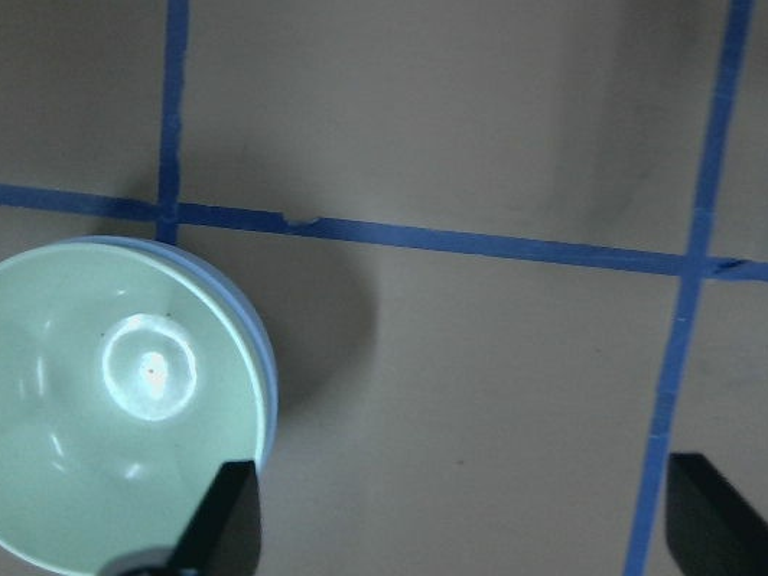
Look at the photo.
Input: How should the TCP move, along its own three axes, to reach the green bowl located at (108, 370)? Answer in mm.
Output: left by 154 mm, down by 26 mm and forward by 154 mm
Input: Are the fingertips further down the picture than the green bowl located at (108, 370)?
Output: yes
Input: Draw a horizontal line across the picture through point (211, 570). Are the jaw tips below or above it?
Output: above
